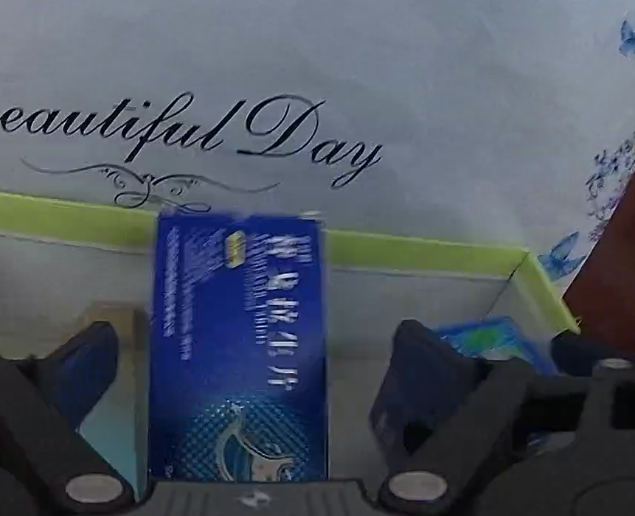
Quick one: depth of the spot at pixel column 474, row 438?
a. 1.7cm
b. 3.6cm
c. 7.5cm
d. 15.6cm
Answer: c
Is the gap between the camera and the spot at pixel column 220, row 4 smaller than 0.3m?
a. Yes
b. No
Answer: a
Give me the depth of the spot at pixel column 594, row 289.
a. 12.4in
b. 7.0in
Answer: a
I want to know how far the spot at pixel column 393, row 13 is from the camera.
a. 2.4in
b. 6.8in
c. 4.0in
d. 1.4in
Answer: b
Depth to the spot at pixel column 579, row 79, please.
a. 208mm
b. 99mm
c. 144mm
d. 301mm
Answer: a
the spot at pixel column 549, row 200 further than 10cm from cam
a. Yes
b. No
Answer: a
